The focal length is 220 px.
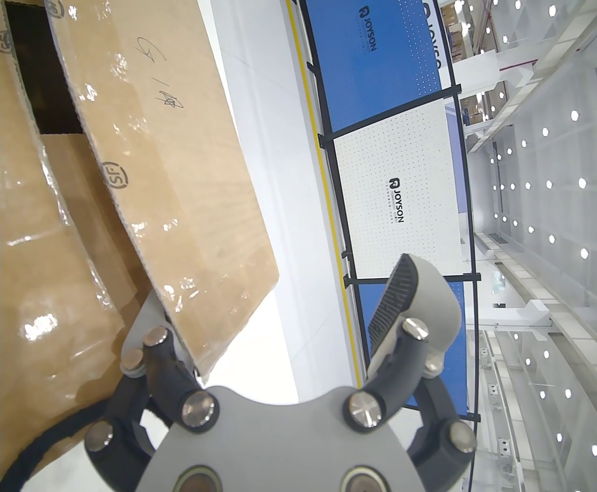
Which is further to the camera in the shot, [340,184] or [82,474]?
[340,184]

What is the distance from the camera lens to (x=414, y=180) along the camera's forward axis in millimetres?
1935

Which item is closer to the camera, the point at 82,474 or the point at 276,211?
the point at 82,474

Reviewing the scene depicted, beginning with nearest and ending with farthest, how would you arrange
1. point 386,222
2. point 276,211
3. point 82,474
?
point 82,474 → point 276,211 → point 386,222

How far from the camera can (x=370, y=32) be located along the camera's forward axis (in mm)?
1779

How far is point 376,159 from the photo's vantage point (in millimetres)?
2070

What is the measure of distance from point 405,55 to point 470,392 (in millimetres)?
2939

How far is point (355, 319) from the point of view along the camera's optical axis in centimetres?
251.0

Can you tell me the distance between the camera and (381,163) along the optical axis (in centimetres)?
205.6

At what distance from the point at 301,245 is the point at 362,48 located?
180.8cm

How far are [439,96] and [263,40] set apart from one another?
1.421m

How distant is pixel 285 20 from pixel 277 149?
138.9 cm

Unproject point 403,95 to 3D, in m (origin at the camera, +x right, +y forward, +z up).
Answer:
(0.945, 1.798, 1.264)

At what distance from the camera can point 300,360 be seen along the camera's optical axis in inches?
64.75

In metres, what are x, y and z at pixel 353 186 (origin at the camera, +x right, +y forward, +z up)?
(0.626, 2.249, 0.599)

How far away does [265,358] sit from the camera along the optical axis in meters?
0.433

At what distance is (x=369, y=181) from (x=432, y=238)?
0.769m

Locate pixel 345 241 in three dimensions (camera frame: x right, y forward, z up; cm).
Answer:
(58.3, 242.7, 4.9)

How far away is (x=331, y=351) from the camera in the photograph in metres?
2.051

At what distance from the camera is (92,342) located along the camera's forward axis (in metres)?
0.091

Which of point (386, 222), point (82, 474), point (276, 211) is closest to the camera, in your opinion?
point (82, 474)

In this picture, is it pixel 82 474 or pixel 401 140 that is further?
pixel 401 140

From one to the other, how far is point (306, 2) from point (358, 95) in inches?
41.19
